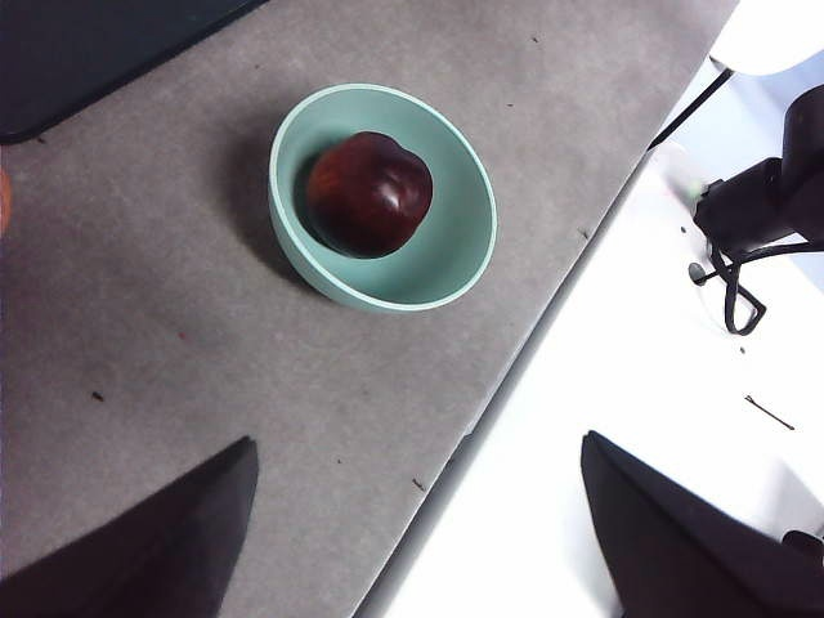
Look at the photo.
What is the fingertip distance to the bowl at (444, 276)? Answer in mm. Roughly is fine.
approximately 195 millimeters

